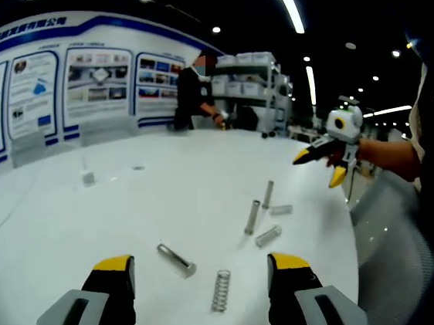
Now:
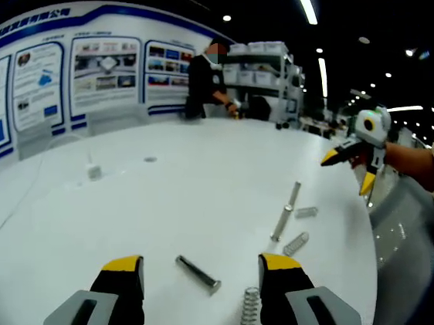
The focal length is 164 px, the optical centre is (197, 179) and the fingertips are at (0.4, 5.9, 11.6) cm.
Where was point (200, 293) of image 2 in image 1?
[178, 275]
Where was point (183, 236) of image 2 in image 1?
[166, 230]
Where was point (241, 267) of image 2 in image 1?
[217, 254]
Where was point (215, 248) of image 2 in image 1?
[193, 239]
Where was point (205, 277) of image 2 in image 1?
[182, 260]
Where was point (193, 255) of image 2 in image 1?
[174, 245]
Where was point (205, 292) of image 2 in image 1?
[182, 273]
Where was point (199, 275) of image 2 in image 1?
[177, 258]
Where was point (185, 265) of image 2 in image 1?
[165, 251]
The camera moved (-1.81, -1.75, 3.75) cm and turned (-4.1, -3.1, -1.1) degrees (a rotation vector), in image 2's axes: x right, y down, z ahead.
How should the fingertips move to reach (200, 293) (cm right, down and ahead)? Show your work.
Same point in image 1: (178, 275)
Lens distortion: too large to triangulate
Estimated depth ≈ 14.1 cm
Right of the camera ≈ 0.3 cm
Down from the camera ≈ 11.9 cm
Offset = (right, down, depth) - fingertips = (0.3, 11.9, 14.1) - (0.4, 5.9, 11.6) = (-0.1, 6.0, 2.5) cm
If I closed now, would that point be between the fingertips? no
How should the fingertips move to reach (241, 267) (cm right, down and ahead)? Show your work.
Same point in image 1: (217, 254)
Lens distortion: too large to triangulate
Estimated depth ≈ 17.1 cm
Right of the camera ≈ 5.2 cm
Down from the camera ≈ 10.5 cm
Offset = (right, down, depth) - fingertips = (5.2, 10.5, 17.1) - (0.4, 5.9, 11.6) = (4.8, 4.6, 5.5) cm
If I closed now, would that point be between the fingertips? no
